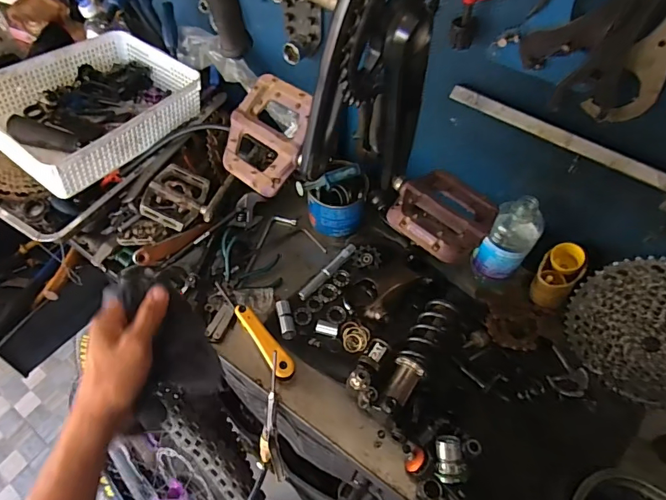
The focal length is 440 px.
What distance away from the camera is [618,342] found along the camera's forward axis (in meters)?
0.62

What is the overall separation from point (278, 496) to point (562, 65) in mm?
1268

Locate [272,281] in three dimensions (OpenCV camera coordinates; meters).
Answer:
(-0.103, 0.053, 0.726)

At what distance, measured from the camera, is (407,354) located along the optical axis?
0.62 metres

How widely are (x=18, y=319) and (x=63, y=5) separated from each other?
0.71 meters

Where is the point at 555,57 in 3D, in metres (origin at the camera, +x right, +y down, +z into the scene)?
(0.246, -0.214, 0.516)

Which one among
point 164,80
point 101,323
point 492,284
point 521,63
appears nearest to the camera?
point 101,323

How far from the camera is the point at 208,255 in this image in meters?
0.71

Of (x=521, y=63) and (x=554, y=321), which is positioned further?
(x=554, y=321)

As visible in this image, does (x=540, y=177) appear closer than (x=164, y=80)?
Yes

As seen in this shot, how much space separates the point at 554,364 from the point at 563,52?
0.42 meters

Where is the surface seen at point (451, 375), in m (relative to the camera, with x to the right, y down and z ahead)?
(0.166, 0.179, 0.647)

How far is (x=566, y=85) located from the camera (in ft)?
1.72

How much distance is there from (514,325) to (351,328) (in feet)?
0.80

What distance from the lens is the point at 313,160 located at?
16.07 inches

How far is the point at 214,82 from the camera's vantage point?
0.81m

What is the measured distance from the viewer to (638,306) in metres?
0.60

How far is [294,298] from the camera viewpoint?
70.0 cm

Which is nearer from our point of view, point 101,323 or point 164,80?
point 101,323

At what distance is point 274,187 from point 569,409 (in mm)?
503

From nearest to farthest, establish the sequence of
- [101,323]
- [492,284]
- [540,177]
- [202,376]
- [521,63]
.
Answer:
[101,323]
[202,376]
[521,63]
[540,177]
[492,284]

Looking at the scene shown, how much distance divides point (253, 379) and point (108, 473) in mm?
836

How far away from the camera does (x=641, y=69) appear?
49.3 cm
